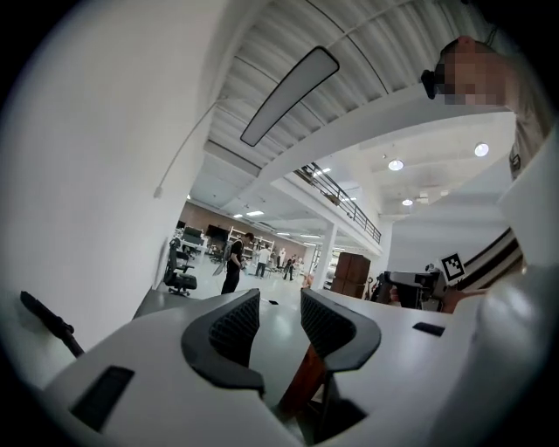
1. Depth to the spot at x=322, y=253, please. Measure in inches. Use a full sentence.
The spot at x=322, y=253 appears at a camera distance of 144.3 in.
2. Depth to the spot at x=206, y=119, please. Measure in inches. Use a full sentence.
The spot at x=206, y=119 appears at a camera distance of 47.3 in.
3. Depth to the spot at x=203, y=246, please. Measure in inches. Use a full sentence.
The spot at x=203, y=246 appears at a camera distance of 170.6 in.
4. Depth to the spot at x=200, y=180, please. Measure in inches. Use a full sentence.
The spot at x=200, y=180 appears at a camera distance of 146.9 in.
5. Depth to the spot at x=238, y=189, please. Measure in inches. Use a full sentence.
The spot at x=238, y=189 appears at a camera distance of 145.0 in.
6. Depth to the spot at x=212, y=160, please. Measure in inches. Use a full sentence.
The spot at x=212, y=160 appears at a camera distance of 96.8 in.
